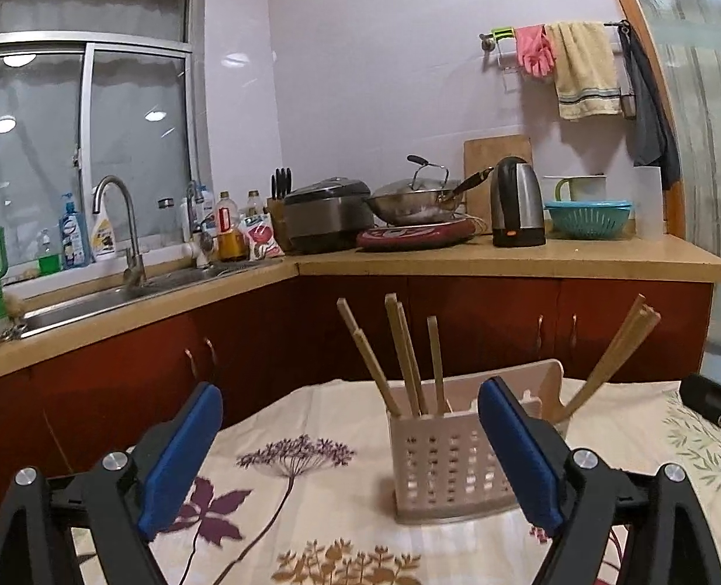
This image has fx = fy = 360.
[request] How far is the point at 376,508 from where the picture was taken? I need it in meters. A rough figure will do.
[reply] 0.35
[request] How much distance separates the camera from the point at 605,480? I need it in meters. A rough figure will do.
[reply] 0.06
[request] From where this photo was taken, how far away is the point at 316,71? I need it in meters. A rough figure will do.
[reply] 1.50
[request] Camera-to-point at 83,122 range? I need it in meters. A rough figure will do.
[reply] 0.98
